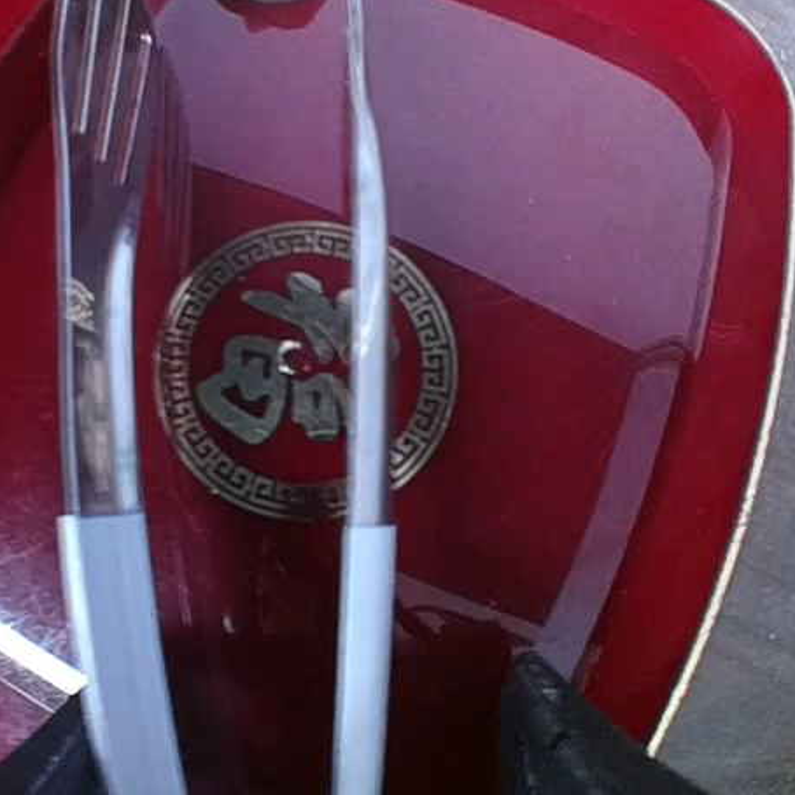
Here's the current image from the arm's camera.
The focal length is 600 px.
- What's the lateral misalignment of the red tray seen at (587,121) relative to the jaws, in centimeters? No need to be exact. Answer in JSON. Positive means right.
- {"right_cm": 6}
